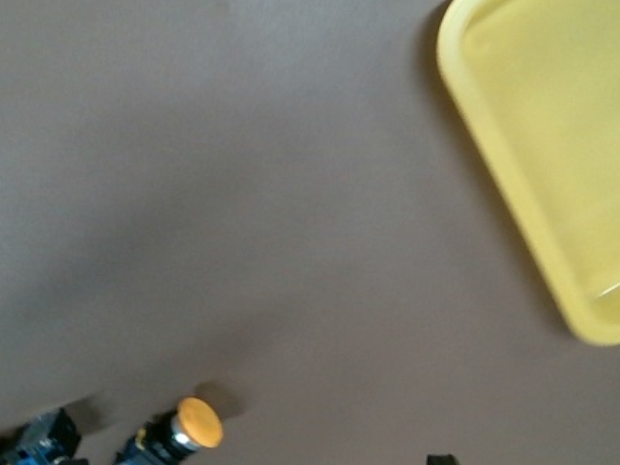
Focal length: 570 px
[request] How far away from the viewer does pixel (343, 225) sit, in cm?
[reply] That's 38.0 centimetres.
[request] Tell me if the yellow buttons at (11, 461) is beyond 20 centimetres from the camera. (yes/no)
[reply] Yes.
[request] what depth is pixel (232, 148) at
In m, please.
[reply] Roughly 0.358 metres.
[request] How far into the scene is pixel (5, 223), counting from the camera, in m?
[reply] I'd estimate 0.357 metres.
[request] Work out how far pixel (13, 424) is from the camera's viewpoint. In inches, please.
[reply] Roughly 15.7 inches.
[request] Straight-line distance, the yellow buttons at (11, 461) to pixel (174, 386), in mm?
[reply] My estimate is 117 millimetres.
